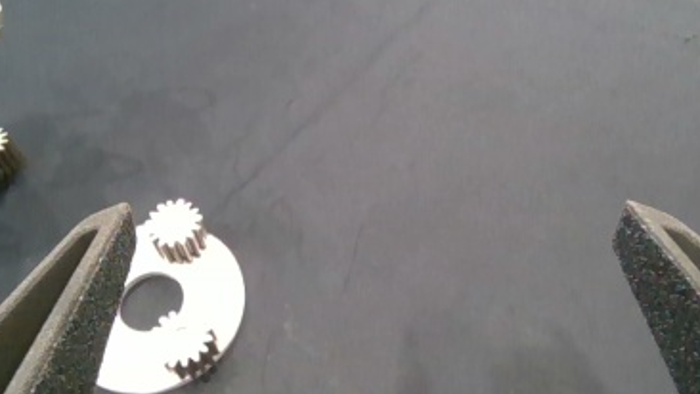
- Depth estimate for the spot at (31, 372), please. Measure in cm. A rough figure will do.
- The camera is 8 centimetres from the spot at (31, 372).
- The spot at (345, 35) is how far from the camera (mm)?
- Its depth is about 618 millimetres.
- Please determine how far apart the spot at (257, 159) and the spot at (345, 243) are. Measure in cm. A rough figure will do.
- Just about 11 centimetres.
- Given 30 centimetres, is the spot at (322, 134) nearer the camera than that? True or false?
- false
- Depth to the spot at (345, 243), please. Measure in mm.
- Roughly 480 millimetres from the viewpoint.
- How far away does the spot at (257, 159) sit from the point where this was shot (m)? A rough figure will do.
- It's 0.53 metres away.
